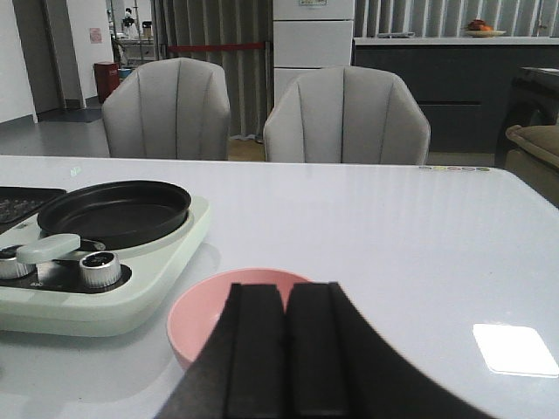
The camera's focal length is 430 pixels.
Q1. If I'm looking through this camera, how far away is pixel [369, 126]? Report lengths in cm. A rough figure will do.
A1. Around 129 centimeters.

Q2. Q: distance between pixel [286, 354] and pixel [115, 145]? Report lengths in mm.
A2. The distance is about 1629 millimeters.

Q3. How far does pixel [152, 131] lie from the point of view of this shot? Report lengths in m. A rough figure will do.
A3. Around 1.65 meters.

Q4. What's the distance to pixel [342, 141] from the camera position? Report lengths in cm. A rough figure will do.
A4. 133 centimeters from the camera.

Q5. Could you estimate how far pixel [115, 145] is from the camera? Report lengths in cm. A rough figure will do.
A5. Estimated at 159 centimeters.

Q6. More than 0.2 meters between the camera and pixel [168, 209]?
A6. yes

